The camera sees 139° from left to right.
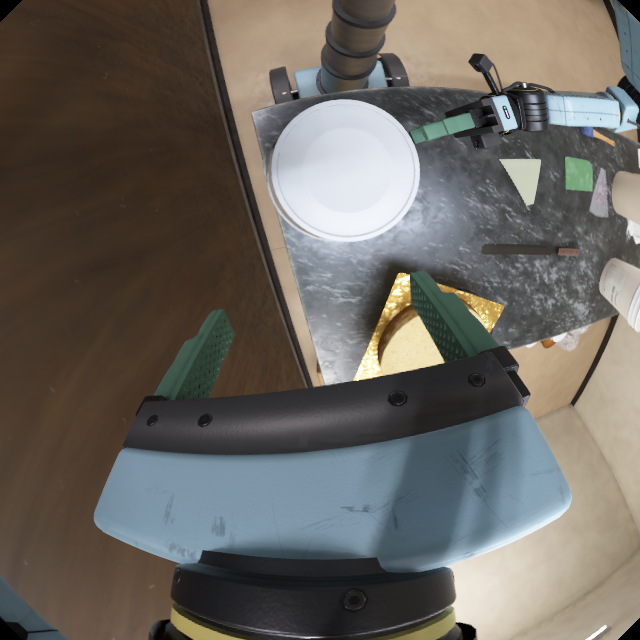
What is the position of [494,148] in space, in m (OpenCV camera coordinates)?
(0.394, -0.387, 0.413)

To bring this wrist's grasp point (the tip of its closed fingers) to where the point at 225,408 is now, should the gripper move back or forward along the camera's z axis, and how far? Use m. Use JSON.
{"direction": "back", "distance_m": 0.087}

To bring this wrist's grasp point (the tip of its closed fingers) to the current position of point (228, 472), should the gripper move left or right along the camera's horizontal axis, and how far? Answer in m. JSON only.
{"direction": "left", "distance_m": 0.018}

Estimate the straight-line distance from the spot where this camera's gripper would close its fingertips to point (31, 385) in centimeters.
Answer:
39.8

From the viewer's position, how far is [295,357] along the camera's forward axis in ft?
5.919

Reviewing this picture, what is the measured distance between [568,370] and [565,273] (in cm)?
274.7

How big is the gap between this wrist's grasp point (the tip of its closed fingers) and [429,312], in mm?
65

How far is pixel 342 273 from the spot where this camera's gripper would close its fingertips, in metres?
0.453

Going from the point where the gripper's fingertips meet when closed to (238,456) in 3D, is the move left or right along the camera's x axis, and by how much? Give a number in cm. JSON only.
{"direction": "left", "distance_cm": 1.6}

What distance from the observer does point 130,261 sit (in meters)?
0.442

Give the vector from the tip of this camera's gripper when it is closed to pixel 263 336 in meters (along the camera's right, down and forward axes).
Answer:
(-0.268, 0.088, 1.086)

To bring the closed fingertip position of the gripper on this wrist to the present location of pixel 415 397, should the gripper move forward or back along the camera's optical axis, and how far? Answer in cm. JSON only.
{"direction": "back", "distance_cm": 9.6}

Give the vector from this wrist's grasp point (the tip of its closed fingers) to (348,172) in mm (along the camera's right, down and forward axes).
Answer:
(40, -185, 155)

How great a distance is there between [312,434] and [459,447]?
0.031 meters

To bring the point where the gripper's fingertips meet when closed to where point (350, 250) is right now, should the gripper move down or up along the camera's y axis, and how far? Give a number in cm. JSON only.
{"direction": "up", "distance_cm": 14.4}

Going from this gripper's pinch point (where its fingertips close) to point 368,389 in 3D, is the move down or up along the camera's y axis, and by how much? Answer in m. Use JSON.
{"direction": "down", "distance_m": 0.026}

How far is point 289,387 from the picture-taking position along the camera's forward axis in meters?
1.521

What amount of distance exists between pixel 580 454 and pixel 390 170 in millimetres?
4054

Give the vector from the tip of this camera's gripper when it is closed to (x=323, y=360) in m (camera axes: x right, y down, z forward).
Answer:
(0.012, 0.122, 0.580)

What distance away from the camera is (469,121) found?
0.229m
